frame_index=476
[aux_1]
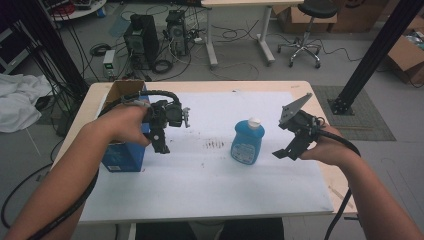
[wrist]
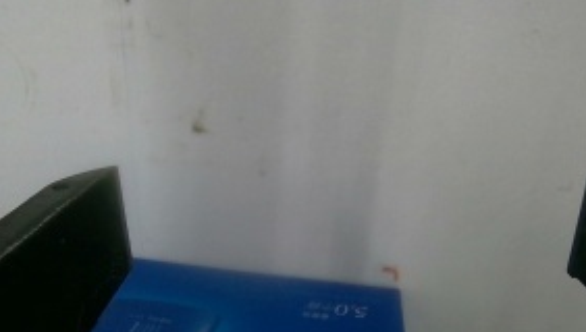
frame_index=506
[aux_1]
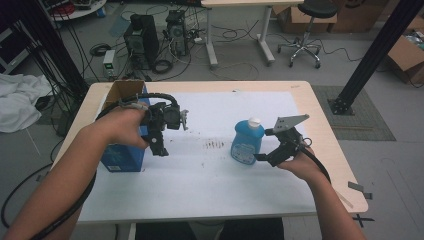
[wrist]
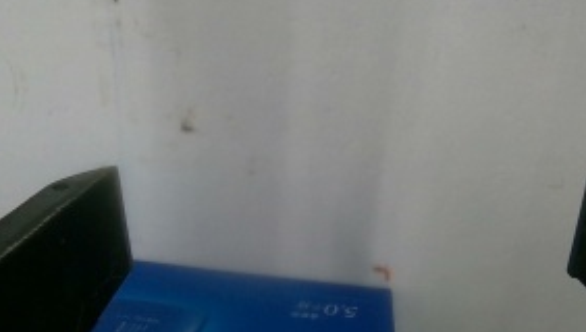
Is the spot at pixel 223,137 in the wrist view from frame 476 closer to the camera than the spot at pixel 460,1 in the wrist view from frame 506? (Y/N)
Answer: N
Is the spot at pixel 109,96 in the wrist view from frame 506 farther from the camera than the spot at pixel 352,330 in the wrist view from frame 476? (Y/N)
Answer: Y
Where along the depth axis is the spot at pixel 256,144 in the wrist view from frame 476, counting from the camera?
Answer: about 24.7 centimeters
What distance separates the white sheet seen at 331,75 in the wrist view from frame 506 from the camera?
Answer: about 22.9 centimeters
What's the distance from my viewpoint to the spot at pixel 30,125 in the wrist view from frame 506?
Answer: about 26.5 centimeters
